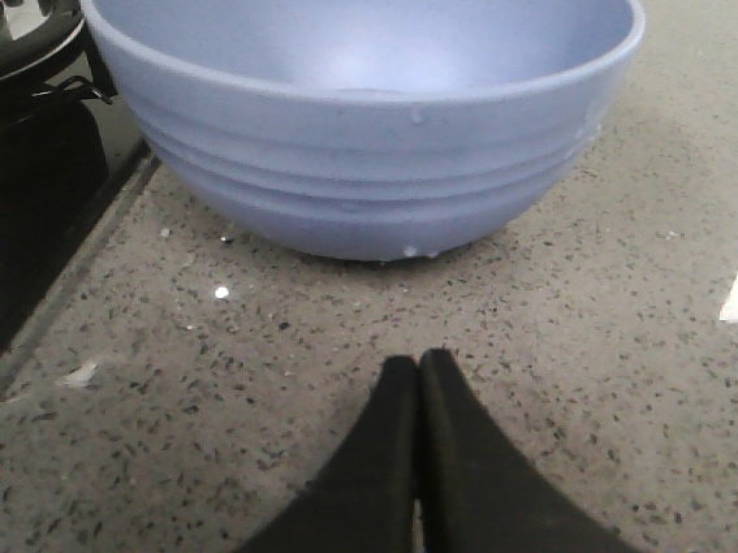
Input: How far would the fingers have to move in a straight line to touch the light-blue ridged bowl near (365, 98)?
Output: ~57 mm
